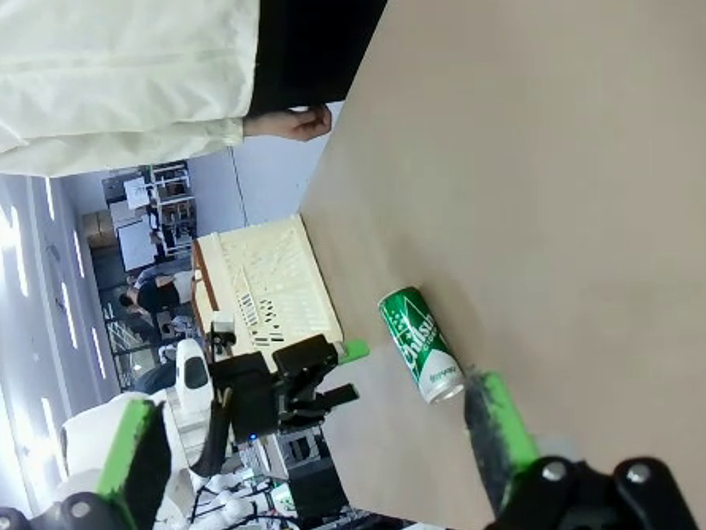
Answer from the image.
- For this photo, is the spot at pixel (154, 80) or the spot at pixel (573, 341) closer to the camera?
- The spot at pixel (573, 341)
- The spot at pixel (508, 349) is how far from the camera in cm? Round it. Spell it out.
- Fifty-five centimetres
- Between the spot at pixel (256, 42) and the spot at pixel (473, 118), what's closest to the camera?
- The spot at pixel (473, 118)
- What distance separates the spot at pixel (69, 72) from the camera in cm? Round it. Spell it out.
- Sixty-two centimetres
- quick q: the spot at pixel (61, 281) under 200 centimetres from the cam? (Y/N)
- N
